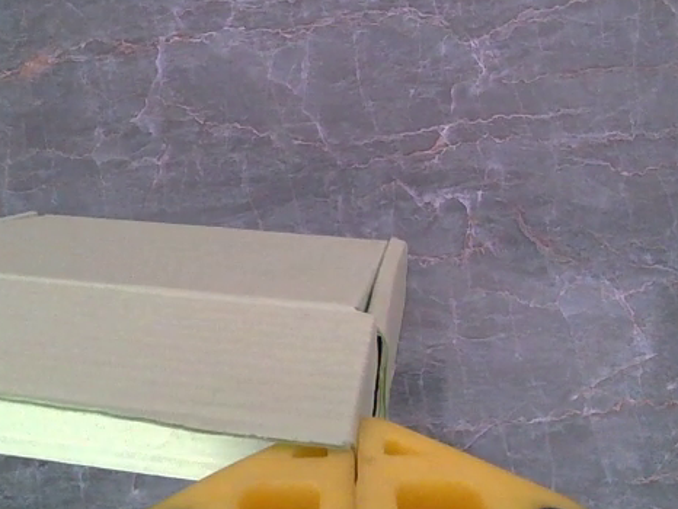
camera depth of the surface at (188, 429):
8.8 cm.
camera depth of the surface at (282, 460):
7.8 cm.
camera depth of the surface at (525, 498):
6.7 cm.
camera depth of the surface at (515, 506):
6.5 cm.
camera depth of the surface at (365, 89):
25.0 cm.
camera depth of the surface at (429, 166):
23.8 cm.
